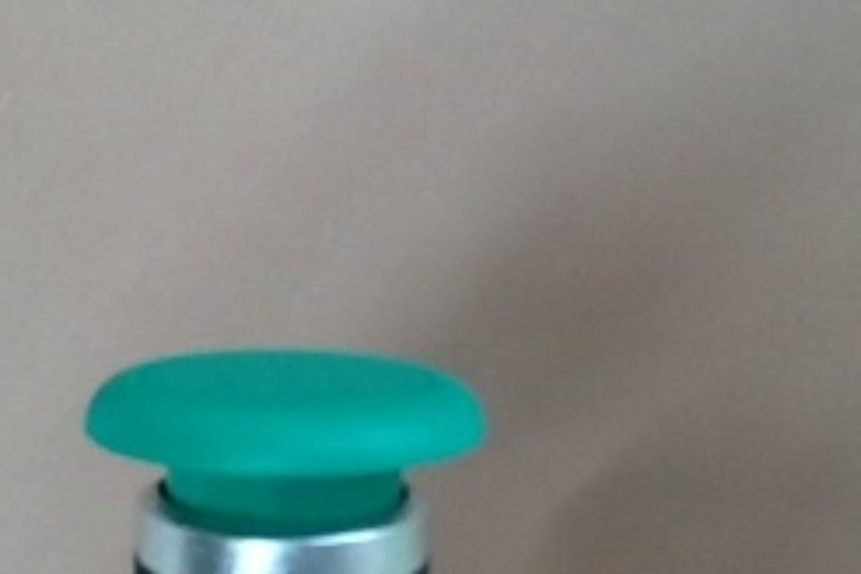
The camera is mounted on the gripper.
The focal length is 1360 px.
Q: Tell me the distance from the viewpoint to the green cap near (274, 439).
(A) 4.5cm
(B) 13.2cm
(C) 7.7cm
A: B
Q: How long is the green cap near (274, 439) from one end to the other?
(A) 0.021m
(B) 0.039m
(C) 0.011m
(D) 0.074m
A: B
